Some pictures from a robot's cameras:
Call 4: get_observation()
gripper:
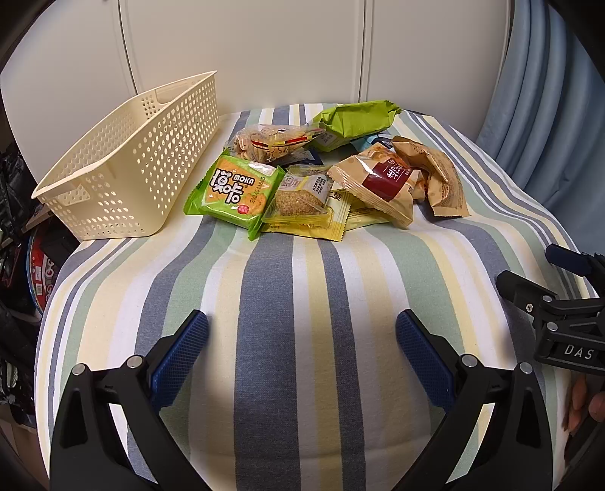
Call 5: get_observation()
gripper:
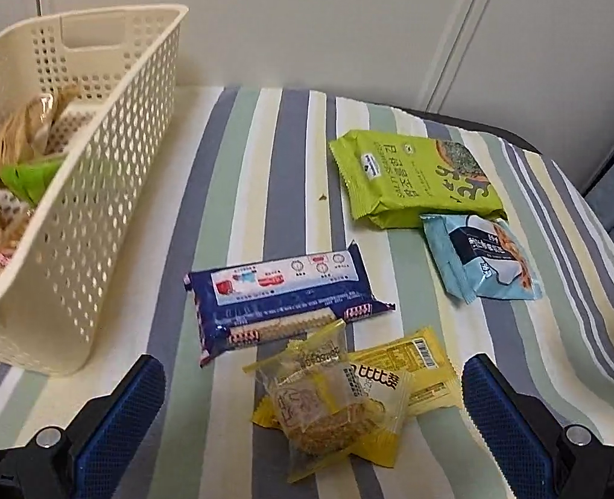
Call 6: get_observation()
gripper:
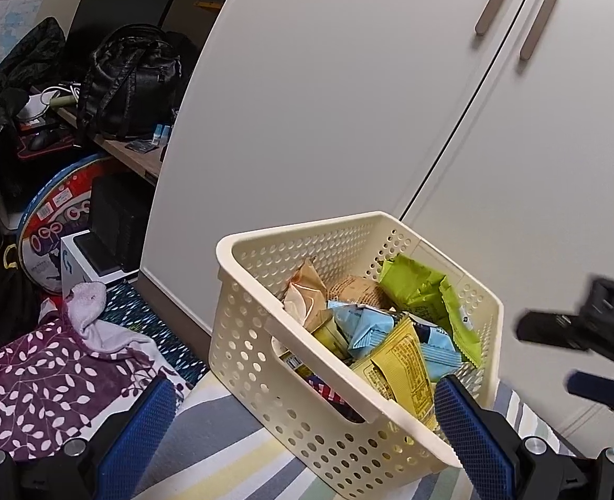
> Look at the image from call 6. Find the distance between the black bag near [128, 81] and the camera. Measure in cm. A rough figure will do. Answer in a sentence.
The black bag near [128, 81] sits about 66 centimetres away.
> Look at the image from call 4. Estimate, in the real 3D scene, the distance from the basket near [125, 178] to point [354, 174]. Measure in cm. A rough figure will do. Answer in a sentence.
It comes to 15 centimetres.
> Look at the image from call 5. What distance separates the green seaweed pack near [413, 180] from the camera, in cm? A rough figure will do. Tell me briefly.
Estimated at 28 centimetres.
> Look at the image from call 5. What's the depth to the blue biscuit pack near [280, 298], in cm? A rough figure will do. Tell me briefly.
21 centimetres or so.
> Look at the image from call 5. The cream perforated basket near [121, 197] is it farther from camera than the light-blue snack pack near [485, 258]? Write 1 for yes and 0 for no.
0
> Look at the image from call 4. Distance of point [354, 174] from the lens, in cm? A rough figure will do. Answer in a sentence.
It's about 13 centimetres away.
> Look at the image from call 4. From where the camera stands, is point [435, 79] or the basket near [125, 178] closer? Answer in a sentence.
The closer one is the basket near [125, 178].
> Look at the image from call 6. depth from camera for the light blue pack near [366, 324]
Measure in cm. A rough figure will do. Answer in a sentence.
It's about 19 centimetres away.
